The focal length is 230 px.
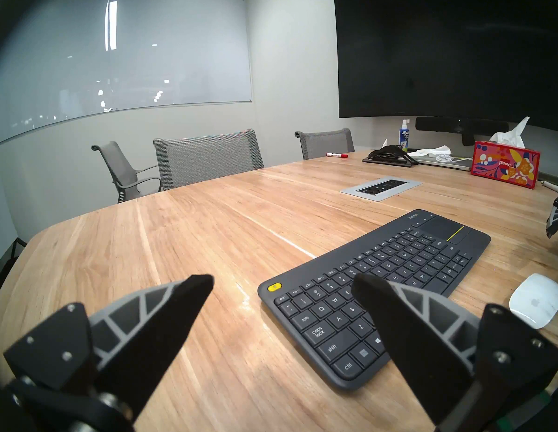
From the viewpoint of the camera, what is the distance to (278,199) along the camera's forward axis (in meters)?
0.582

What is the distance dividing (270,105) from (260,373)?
262.2 centimetres

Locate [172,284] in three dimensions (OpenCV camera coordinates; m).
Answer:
(-0.046, 0.029, 0.094)

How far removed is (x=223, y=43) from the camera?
2.298 m

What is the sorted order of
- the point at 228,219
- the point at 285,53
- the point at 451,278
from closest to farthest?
the point at 451,278
the point at 228,219
the point at 285,53

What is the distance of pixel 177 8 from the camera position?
1929 mm

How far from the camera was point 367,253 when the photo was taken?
283 mm

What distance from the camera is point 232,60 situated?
240.9 centimetres

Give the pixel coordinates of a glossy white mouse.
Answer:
[537, 299]

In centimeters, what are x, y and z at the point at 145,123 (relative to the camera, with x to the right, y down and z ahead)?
(-134.5, -93.6, 214.7)

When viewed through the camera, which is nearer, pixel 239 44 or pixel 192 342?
pixel 192 342

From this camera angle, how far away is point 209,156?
966 mm

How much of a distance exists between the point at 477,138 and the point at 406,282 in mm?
1248

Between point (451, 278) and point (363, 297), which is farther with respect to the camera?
point (451, 278)

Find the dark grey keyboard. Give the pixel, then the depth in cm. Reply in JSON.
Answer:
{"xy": [341, 300], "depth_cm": 21.5}

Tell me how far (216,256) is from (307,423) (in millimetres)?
255

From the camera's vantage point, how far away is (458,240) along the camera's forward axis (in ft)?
0.986

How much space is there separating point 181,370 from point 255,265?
0.530ft

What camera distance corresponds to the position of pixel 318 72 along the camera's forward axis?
1764 millimetres
